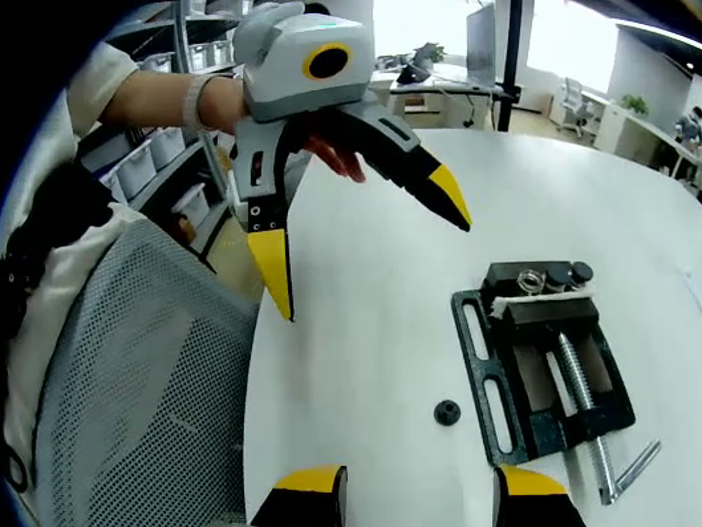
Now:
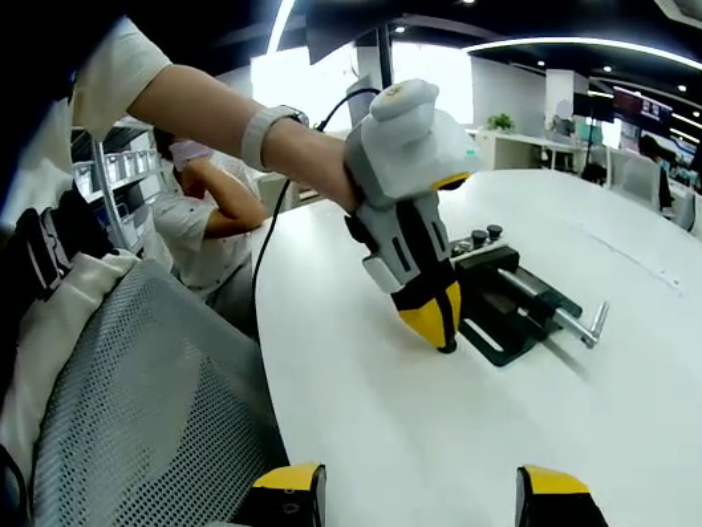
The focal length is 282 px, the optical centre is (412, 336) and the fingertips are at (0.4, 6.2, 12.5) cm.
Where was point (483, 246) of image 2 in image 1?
[558, 291]
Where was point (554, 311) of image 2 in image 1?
[589, 437]
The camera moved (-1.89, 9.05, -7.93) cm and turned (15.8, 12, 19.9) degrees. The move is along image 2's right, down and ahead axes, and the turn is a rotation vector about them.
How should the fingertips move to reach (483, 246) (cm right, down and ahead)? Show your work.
Same point in image 1: (558, 291)
Lens distortion: noticeable, but triangulation still works here
With the camera's turn undone = (558, 291) rotated by (-15.8, -12, -19.9) degrees = (479, 336)
Disparity in y = 336 - 246 = 90 px
Pixels from centre = 336 - 336 = 0 px
Depth = (focal length · move down - pixels from centre · move ahead) / disparity = (282 · 9.05 - 0 · (-7.93)) / 90 = (2552.1 - 0) / 90 = 2552.1 / 90 = 28.4 cm
Right of the camera ≈ 7.5 cm
Down from the camera ≈ -9.6 cm
From the fingertips = (right, down, depth) - fingertips = (7.5, -9.6, 28.4) - (0.4, 6.2, 12.5) = (7.1, -15.8, 15.9) cm
Would closing now pinch that exact spot? no
